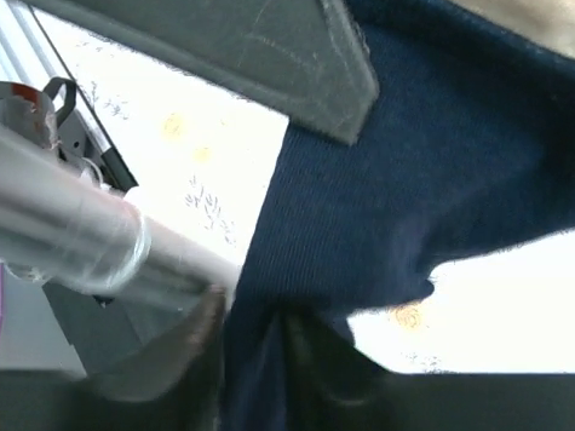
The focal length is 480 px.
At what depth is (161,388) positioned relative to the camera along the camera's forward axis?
6.9 cm

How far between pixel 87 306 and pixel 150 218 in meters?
0.326

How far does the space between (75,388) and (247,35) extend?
0.229 ft

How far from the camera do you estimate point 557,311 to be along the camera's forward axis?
31.3cm

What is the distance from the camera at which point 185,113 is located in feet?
1.396

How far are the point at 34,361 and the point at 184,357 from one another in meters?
0.388

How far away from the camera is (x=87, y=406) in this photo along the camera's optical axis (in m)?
0.037

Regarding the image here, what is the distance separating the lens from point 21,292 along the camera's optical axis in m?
0.422

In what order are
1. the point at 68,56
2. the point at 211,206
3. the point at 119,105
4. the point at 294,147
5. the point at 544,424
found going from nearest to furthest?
the point at 544,424 < the point at 294,147 < the point at 211,206 < the point at 119,105 < the point at 68,56

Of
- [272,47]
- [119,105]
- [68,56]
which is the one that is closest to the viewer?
[272,47]

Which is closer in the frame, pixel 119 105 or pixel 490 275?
pixel 490 275

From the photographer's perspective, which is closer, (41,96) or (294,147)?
(294,147)

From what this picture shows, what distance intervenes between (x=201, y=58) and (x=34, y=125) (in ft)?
0.918

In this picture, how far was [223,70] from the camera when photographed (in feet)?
0.287

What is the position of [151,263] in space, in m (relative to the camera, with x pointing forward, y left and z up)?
(0.112, 0.033, -0.011)

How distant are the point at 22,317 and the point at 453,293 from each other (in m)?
0.367

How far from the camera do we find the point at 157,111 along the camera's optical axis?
0.433 meters

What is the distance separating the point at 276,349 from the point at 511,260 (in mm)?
250

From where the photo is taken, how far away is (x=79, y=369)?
1.266 ft

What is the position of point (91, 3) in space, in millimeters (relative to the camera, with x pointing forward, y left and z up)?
(86, 36, 39)

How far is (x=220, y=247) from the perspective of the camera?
36.8cm

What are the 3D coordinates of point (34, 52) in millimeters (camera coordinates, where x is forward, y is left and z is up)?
(496, 272, 175)
